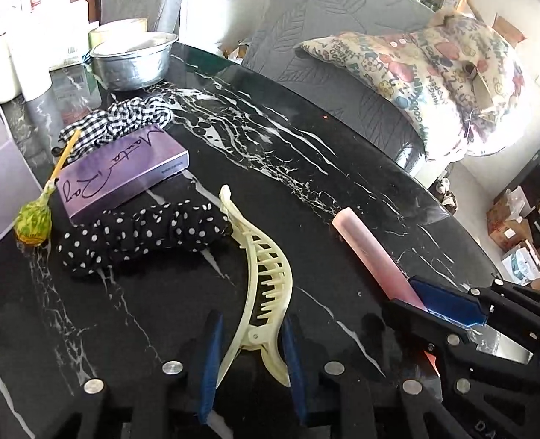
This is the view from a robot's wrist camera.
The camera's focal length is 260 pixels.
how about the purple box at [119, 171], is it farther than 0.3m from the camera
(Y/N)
N
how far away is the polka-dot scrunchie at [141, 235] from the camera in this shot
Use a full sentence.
Judging by eye, the polka-dot scrunchie at [141, 235] is 0.122m from the camera.
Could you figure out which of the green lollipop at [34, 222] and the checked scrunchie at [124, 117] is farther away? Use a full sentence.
Of the green lollipop at [34, 222] and the checked scrunchie at [124, 117], the one sitting further away is the checked scrunchie.
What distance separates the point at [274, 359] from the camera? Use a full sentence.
In camera coordinates, the point at [274, 359] has a depth of 0.109m.
